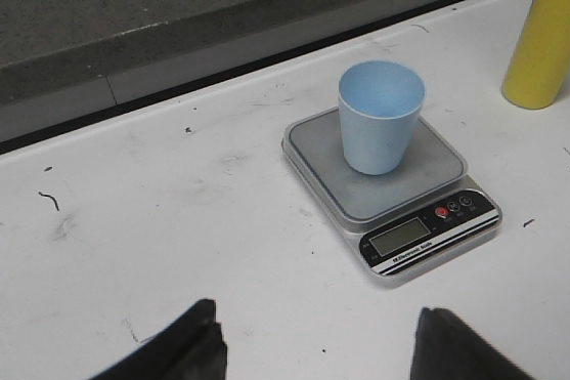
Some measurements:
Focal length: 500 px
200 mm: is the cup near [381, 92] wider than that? no
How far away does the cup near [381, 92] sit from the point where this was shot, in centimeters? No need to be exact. ~46 cm
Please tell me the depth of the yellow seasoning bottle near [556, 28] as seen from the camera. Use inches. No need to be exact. ~20 in
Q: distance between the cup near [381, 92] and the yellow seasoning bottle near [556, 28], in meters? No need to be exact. ~0.20 m
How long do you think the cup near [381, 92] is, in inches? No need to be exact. ~4 in
